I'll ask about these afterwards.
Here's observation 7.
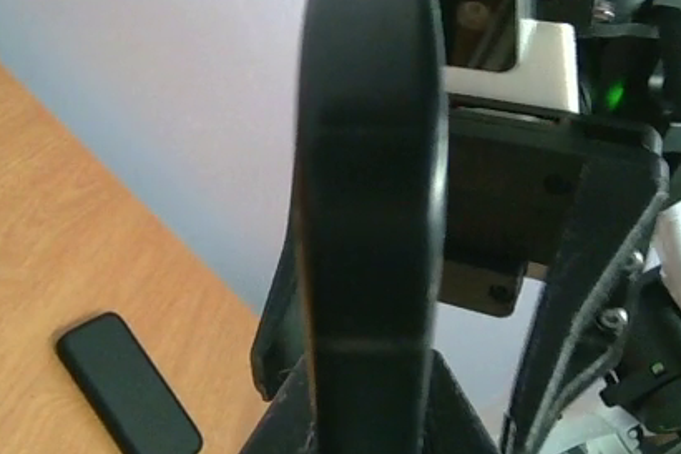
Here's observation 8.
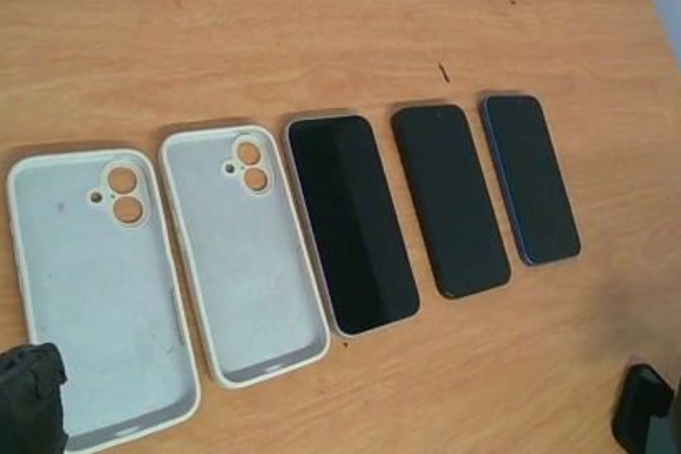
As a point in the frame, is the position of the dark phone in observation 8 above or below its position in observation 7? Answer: Above
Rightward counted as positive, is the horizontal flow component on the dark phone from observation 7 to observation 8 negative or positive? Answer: Positive
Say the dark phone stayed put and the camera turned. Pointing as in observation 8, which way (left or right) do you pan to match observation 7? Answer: Right
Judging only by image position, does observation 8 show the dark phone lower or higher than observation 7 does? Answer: Higher
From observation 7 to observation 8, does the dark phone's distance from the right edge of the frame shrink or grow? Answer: Shrink
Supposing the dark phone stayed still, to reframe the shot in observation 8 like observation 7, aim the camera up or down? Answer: Up
